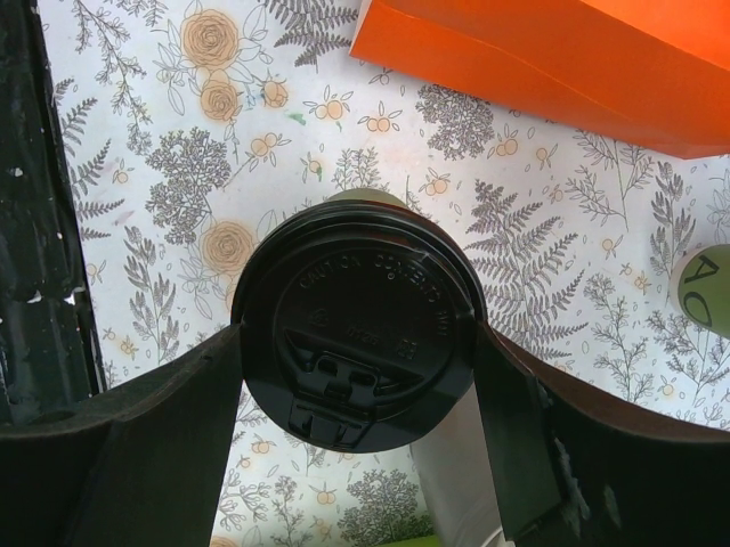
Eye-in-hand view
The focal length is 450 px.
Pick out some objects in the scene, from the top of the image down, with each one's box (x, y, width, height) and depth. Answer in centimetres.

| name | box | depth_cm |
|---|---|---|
| green cylindrical container | [232, 188, 254, 264] | 14.1 |
| green object | [670, 244, 60, 93] | 31.6 |

